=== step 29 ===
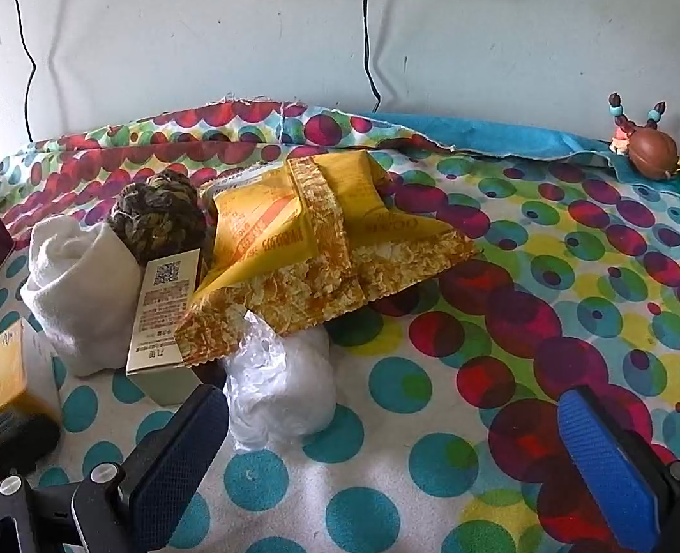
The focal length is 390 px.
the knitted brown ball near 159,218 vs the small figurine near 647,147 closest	the knitted brown ball
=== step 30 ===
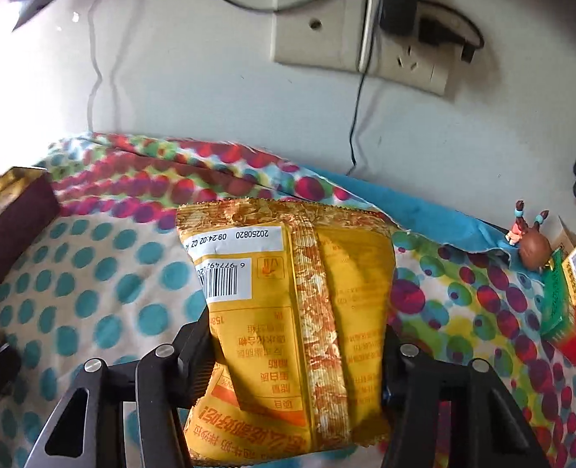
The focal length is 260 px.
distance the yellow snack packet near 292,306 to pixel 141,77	356 mm
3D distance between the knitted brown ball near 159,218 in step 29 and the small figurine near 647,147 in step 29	321 mm
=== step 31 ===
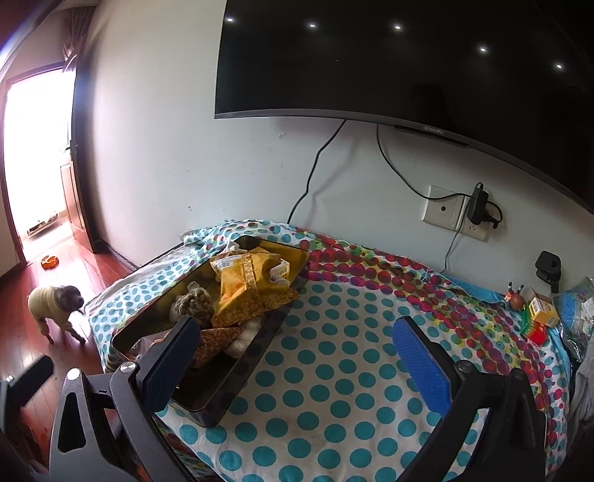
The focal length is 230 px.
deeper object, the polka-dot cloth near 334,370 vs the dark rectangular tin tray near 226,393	the polka-dot cloth
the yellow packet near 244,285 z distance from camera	275 mm
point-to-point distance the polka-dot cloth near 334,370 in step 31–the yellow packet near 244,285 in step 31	162 mm
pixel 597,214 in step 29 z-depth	205 mm
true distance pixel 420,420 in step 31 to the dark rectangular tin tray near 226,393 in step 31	234 mm
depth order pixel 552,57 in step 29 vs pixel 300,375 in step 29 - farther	pixel 552,57 in step 29
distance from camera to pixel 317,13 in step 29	258 mm
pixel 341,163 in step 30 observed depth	269 mm
